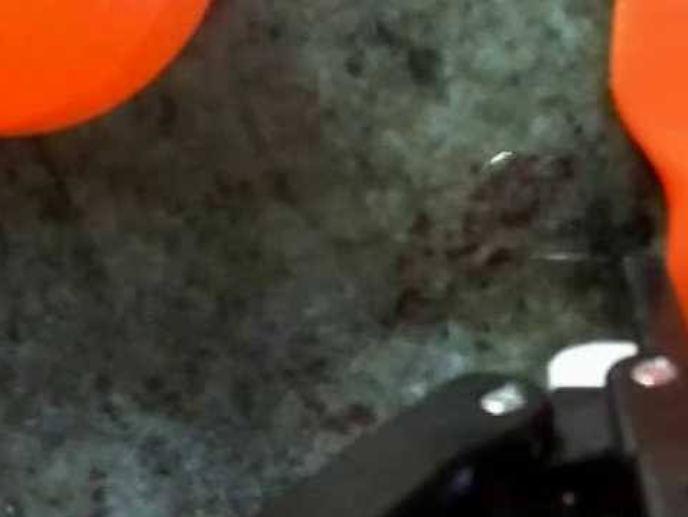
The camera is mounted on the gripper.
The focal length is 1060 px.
Prompt: If I'm looking through this camera, how far away is the point at (531, 405), in metres? A rough figure will do. Digits only.
Response: 0.12

Prompt: Along the viewing direction, how far away is the point at (149, 176), in metres? A rough figure will do. Digits only.
Response: 0.17

Prompt: The point at (522, 189) — depth, in metres? A rough figure will do. Digits only.
Response: 0.17

